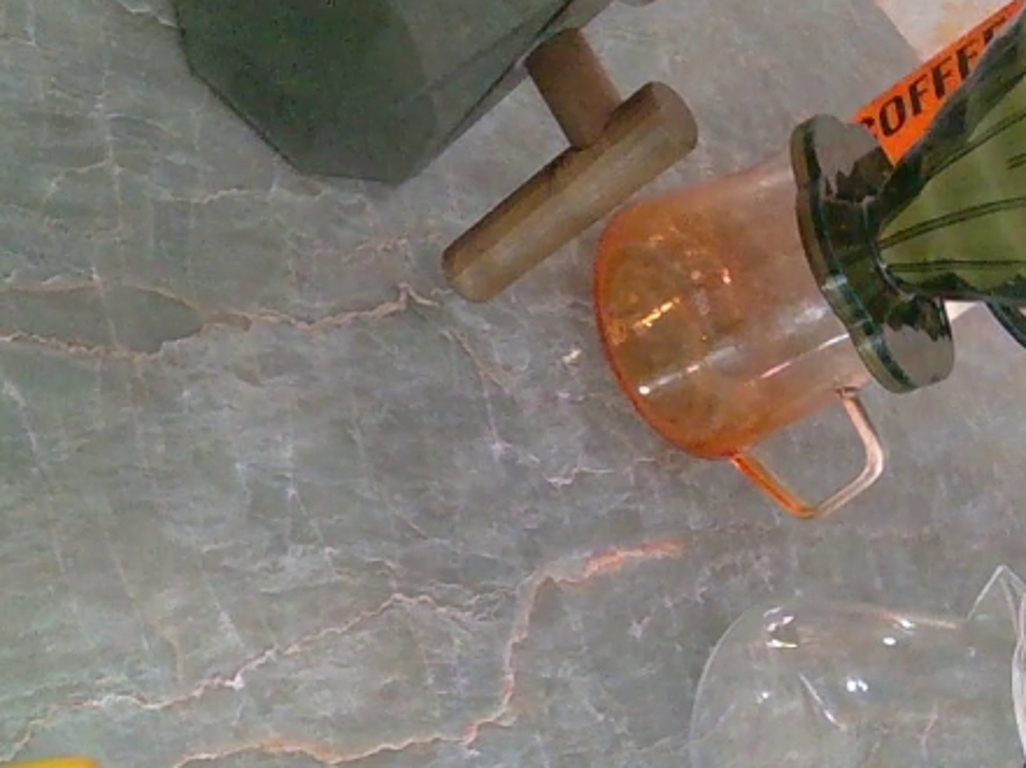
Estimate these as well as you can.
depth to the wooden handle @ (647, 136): 21.7 cm
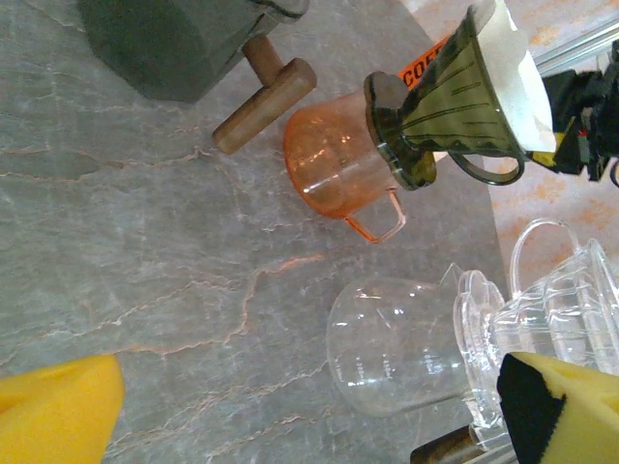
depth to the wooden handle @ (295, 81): 20.6 cm
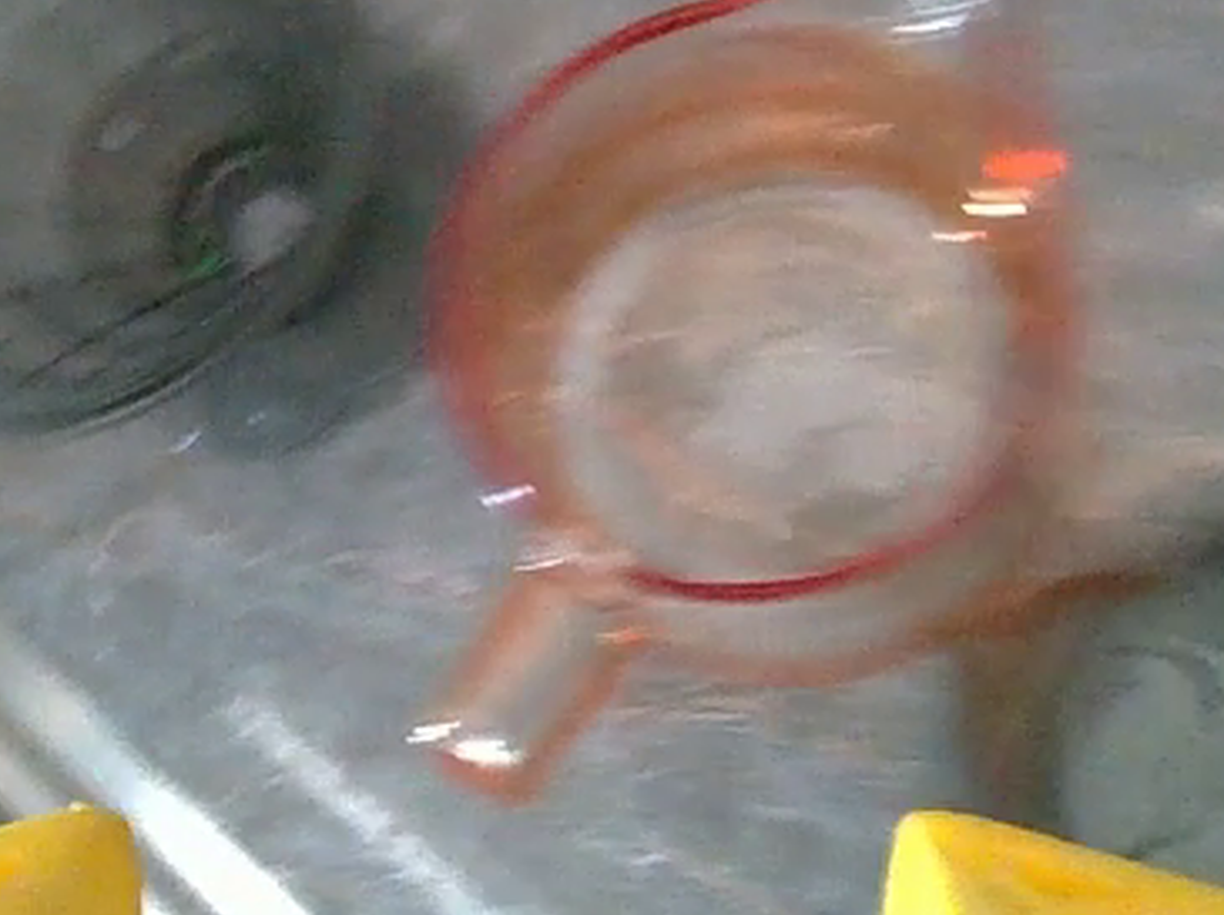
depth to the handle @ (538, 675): 24.4 cm
